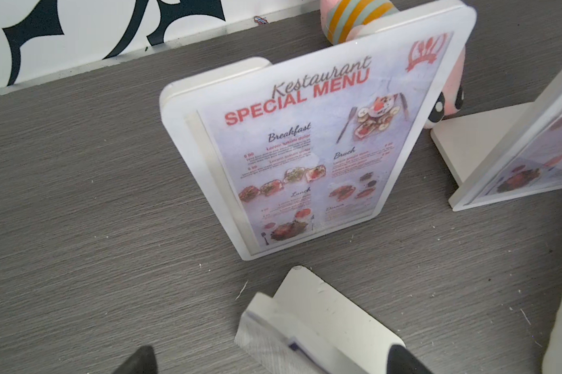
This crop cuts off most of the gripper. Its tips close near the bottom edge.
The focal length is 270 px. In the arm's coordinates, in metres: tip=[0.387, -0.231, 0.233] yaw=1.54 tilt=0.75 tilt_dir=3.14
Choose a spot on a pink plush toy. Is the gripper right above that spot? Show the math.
Pink plush toy: pixel (358, 9)
Going straight down, the gripper lands at: (271, 315)
Gap right in the picture ≈ 0.105 m
Gap up in the picture ≈ 0.317 m
Picture right, in the arm's axes = (cos(yaw), sin(yaw)) = (cos(1.54), sin(1.54)) = (0.031, 1.000)
Picture up, in the arm's axes = (-sin(yaw), cos(yaw)) = (-1.000, 0.031)
Move = gap right · picture right + gap up · picture up = 0.105 · (0.031, 1.000) + 0.317 · (-1.000, 0.031) = (-0.314, 0.115) m
New position = tip + move = (0.387, -0.231) + (-0.314, 0.115) = (0.073, -0.116) m
Length of the move = √((-0.314)² + 0.115²) = 0.334 m
Lined up (within 0.02 m)? 0.334 ≥ 0.02, so no
